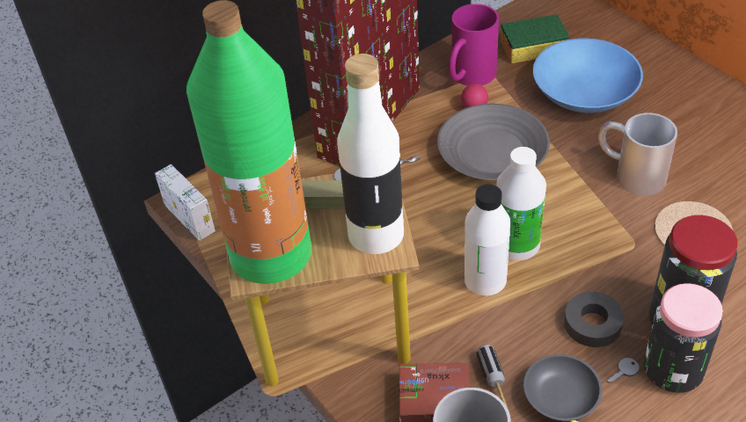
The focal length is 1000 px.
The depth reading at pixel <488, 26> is 5 feet.
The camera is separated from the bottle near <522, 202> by 4 feet.
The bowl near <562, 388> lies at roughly 4 feet from the camera.
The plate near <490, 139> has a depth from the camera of 5 feet.
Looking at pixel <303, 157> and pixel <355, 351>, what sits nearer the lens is pixel <355, 351>.
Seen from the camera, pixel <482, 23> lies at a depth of 5 feet.
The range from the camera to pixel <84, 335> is 8 feet.
